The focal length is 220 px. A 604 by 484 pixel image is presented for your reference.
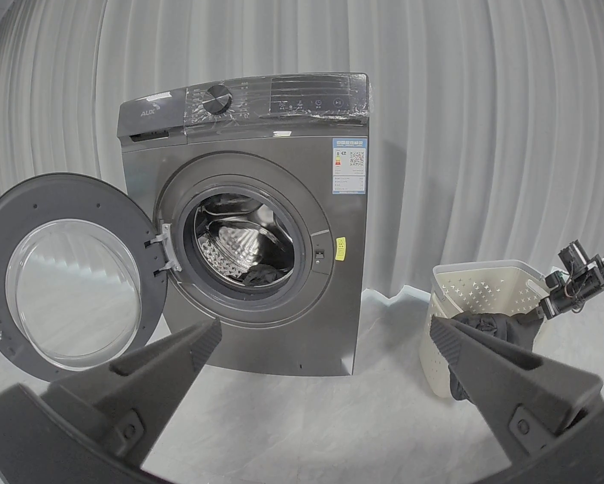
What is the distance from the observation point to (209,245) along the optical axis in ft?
2.73

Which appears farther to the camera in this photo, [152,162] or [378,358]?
[378,358]

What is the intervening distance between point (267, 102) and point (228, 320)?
22.18 inches

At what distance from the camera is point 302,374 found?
68.7 cm

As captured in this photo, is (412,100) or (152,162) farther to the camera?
(412,100)

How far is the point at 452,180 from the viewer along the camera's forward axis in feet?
2.49

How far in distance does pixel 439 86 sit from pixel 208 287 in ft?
3.54

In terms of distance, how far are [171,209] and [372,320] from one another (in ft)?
2.83

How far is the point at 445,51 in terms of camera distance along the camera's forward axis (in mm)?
562

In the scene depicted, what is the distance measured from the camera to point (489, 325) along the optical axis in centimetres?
37.0

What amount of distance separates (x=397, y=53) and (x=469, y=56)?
1.021ft

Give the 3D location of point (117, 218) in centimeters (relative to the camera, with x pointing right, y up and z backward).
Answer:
(-39.7, 3.7, -40.1)

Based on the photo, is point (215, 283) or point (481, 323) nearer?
point (481, 323)

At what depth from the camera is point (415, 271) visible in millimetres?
1018

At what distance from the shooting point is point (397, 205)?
84.2cm

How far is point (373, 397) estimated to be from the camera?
606mm

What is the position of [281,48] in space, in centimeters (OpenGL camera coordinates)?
(-10.4, 79.4, -71.5)

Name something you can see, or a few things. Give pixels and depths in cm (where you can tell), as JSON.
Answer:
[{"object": "machine", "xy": [254, 224], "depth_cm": 81.4}, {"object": "basket", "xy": [484, 271], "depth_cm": 60.4}, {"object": "open door", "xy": [64, 274]}]
